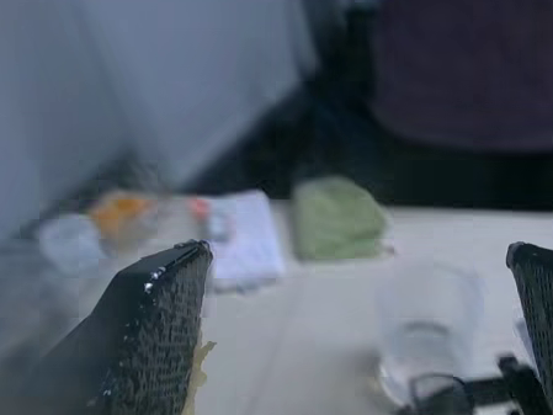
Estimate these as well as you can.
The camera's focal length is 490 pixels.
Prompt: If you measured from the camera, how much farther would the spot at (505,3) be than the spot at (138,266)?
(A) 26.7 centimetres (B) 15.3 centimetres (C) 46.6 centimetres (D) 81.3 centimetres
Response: C

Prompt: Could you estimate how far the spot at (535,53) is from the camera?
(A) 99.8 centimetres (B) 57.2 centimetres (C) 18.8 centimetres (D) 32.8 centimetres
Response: B

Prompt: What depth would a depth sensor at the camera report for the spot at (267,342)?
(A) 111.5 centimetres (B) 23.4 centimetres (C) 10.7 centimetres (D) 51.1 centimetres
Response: D

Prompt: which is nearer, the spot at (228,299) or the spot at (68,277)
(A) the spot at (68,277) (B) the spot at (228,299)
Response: A

